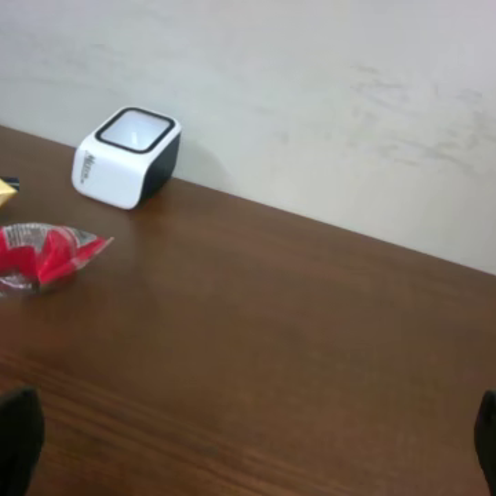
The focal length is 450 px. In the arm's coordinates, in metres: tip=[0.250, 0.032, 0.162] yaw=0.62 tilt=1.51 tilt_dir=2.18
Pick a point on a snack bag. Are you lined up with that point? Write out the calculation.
Snack bag: at (21, 254)
Where the gripper would land, going straight down: below the image
Offset right in the image ≈ -0.156 m
Offset up in the image ≈ 0.226 m
Image right, in the arm's axes = (cos(yaw), sin(yaw)) = (cos(0.62), sin(0.62)) = (0.814, 0.581)
Image up, in the arm's axes = (-sin(yaw), cos(yaw)) = (-0.581, 0.814)
Move = offset right * image right + offset up * image up = -0.156 * (0.814, 0.581) + 0.226 * (-0.581, 0.814) = (-0.258, 0.093) m
Target = tip + move = (0.250, 0.032) + (-0.258, 0.093) = (-0.008, 0.125) m
Distance to move = sqrt((-0.258)^2 + 0.093^2) = 0.274 m
Lined up (within 0.02 m)? 0.274 >= 0.02, so no
